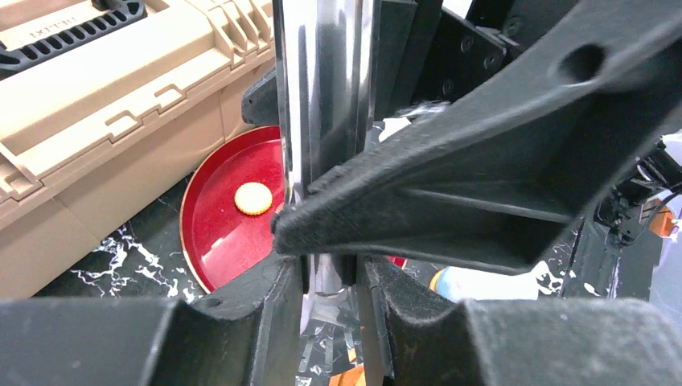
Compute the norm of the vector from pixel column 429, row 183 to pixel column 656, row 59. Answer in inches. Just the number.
2.0
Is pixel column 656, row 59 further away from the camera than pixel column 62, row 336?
yes
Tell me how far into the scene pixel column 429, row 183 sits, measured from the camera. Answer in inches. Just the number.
3.6
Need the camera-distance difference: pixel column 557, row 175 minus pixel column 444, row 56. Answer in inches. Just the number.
-1.9
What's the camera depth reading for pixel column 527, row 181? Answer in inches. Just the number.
4.0
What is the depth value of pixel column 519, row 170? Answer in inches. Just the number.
3.8
